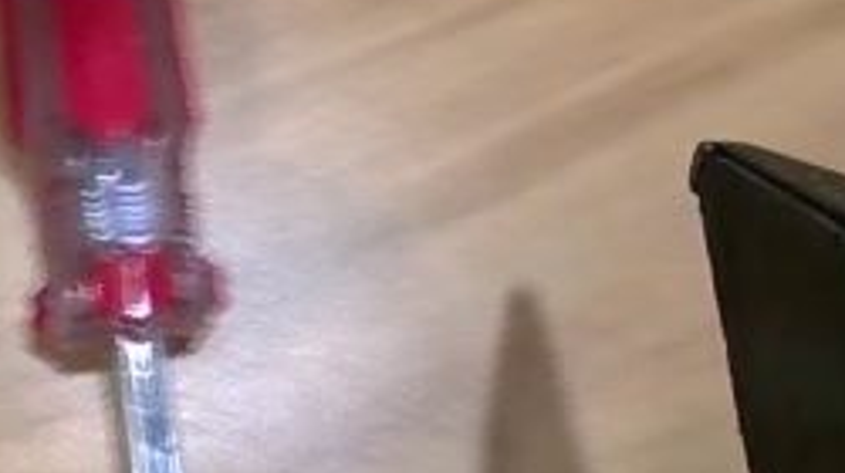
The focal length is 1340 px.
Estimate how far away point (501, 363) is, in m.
0.168
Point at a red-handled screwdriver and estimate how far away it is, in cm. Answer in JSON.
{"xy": [99, 113], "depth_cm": 15.6}
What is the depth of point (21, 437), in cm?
16.2
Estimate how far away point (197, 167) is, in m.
0.174
